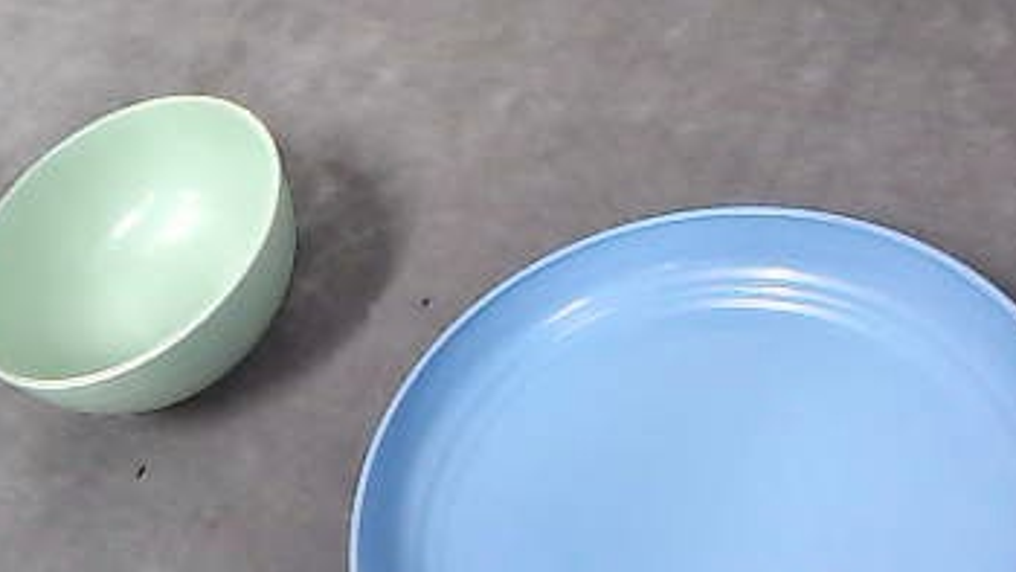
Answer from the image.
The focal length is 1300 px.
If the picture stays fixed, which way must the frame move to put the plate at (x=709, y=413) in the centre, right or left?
right

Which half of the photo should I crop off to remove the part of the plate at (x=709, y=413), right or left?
right

